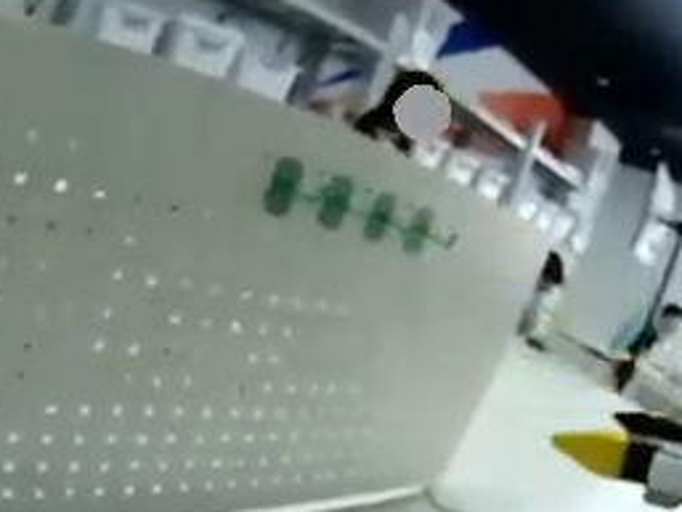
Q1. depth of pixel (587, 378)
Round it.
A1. 194 cm or so.

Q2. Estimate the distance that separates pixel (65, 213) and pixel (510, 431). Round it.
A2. Just about 99 cm.

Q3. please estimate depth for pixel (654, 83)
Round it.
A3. Close to 382 cm.

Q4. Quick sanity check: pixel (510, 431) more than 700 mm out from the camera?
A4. Yes

